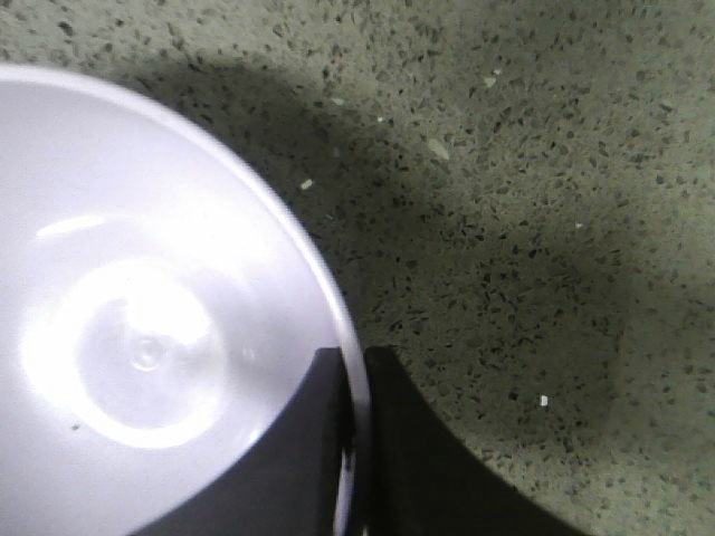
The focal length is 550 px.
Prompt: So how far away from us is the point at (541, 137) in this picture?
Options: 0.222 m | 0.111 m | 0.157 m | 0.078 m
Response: 0.157 m

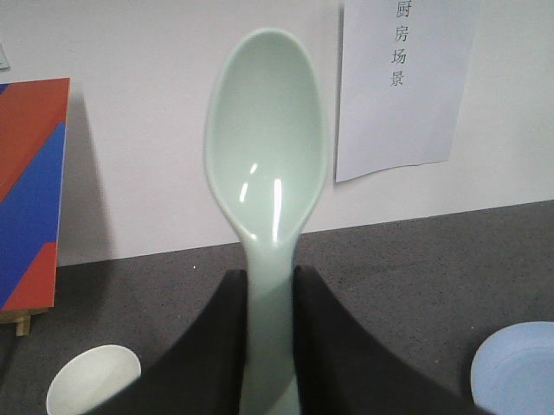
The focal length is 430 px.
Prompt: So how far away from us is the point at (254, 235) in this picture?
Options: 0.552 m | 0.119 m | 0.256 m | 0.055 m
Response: 0.119 m

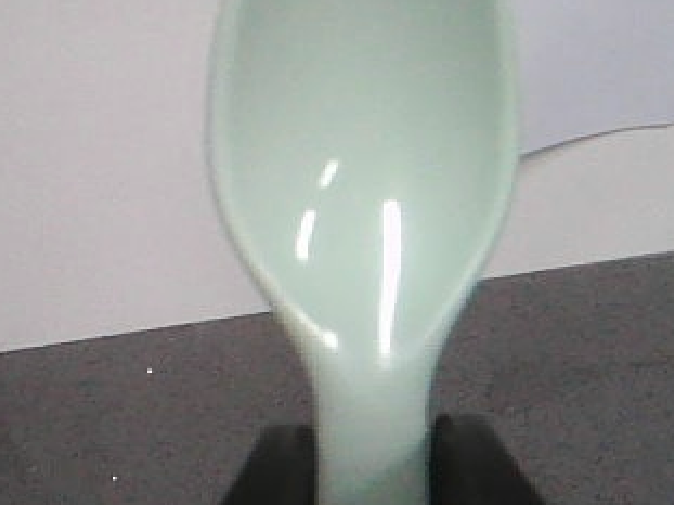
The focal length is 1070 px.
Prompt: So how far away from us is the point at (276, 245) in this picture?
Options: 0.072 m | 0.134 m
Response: 0.134 m

